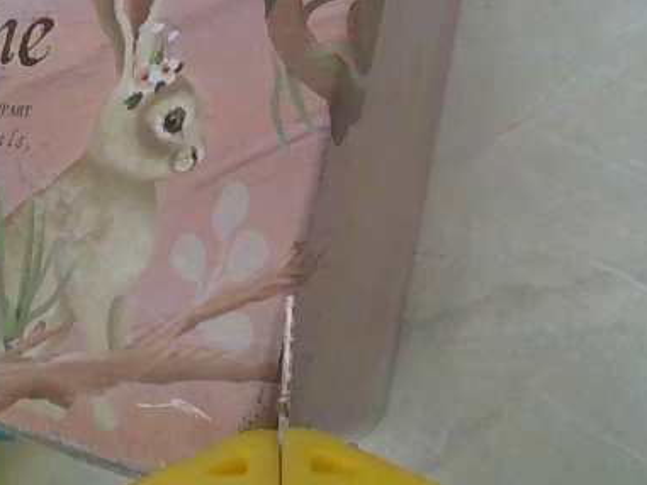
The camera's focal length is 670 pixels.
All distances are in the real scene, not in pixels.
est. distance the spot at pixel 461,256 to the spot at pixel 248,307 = 9 centimeters
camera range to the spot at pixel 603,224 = 17 centimeters
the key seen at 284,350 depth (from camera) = 10 centimeters
